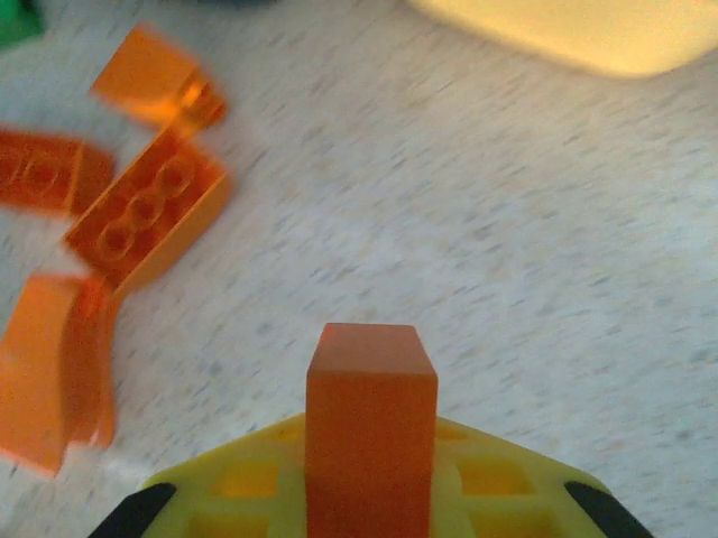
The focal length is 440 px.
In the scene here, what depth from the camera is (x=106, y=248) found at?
16.5cm

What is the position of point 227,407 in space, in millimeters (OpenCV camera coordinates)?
(-55, 56, 181)

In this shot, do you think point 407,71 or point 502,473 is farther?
point 407,71

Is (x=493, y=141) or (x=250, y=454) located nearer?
(x=250, y=454)

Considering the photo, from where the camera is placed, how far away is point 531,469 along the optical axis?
0.07m

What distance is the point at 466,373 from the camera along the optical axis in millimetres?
177

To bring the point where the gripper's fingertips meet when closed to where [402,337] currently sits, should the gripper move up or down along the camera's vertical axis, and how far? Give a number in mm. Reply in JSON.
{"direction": "up", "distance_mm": 22}

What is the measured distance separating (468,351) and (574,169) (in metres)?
0.09

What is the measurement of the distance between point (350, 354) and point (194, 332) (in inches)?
5.18

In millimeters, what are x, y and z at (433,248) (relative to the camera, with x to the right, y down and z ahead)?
(30, -10, 180)

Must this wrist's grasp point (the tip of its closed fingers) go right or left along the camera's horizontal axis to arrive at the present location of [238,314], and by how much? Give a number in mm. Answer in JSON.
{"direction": "left", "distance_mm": 52}

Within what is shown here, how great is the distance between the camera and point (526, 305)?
0.581 feet

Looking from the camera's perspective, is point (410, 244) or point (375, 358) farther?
point (410, 244)

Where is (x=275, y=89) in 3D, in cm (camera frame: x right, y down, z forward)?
(-3.7, -7.9, 18.8)

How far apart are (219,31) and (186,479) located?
0.620ft

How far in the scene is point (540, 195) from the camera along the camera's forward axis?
17.9cm

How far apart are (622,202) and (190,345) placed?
0.19 meters

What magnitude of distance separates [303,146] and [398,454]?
5.90 inches

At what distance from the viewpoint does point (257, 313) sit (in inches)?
7.20

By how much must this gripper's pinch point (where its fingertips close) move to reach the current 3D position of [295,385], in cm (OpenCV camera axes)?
(-2.8, 1.1, 8.7)

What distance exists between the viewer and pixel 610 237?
0.18 m

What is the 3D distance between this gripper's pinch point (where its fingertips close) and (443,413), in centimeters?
9.2

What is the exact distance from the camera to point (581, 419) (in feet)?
0.57

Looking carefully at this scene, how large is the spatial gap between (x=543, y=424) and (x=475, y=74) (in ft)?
0.48

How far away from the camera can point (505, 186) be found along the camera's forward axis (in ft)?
0.59
